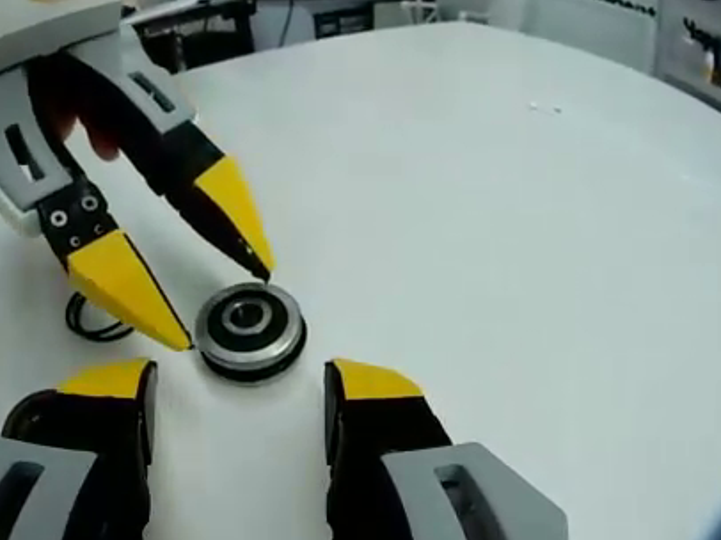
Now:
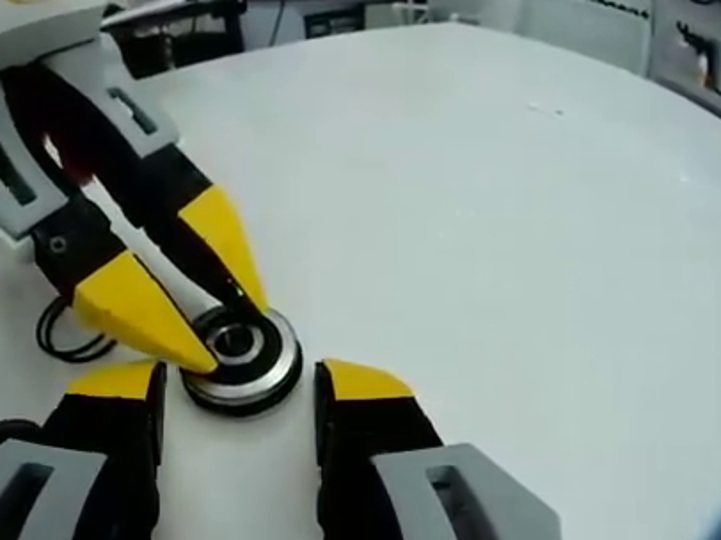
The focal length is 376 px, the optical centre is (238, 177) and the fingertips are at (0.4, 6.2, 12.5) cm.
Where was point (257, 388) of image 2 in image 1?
[264, 355]
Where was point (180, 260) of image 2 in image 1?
[196, 223]
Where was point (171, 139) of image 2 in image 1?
[188, 116]
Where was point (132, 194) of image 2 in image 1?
[153, 165]
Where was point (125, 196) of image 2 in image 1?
[147, 166]
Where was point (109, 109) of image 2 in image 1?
[130, 90]
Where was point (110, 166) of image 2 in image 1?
[133, 140]
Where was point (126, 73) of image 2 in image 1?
[146, 58]
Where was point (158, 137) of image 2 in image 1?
[177, 115]
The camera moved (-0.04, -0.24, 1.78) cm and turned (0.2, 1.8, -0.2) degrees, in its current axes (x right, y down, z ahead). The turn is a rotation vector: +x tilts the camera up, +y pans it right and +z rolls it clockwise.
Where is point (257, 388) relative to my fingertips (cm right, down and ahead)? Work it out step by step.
Match in image 1: (264, 355)
Lens distortion: too large to triangulate
Depth: about 10.4 cm
Right of the camera: about 0.6 cm
Down from the camera: about 6.6 cm
Offset = (right, down, depth) - fingertips = (0.6, 6.6, 10.4) - (0.4, 6.2, 12.5) = (0.2, 0.4, -2.1) cm
Between the fingers? yes
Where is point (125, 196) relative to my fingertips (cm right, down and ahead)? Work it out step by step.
Match in image 1: (147, 166)
Lens distortion: too large to triangulate
Depth: about 13.6 cm
Right of the camera = (x - centre x) * depth / focal length = (125 - 238) * 13.6 / 376 = -4.1 cm
Down from the camera = (y - centre y) * depth / focal length = (196 - 177) * 13.6 / 376 = 0.7 cm
Offset = (right, down, depth) - fingertips = (-4.1, 0.7, 13.6) - (0.4, 6.2, 12.5) = (-4.5, -5.5, 1.1) cm
Between the fingers? no
